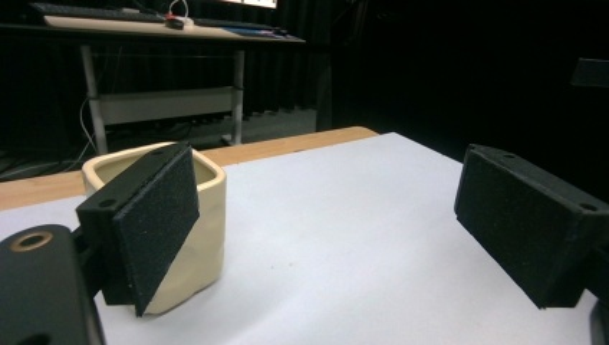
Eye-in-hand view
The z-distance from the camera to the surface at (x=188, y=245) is 0.2 metres.
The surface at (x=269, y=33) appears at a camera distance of 1.5 metres.
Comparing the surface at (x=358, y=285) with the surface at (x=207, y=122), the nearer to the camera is the surface at (x=358, y=285).
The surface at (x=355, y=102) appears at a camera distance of 1.5 metres.
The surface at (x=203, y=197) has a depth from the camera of 0.2 metres.
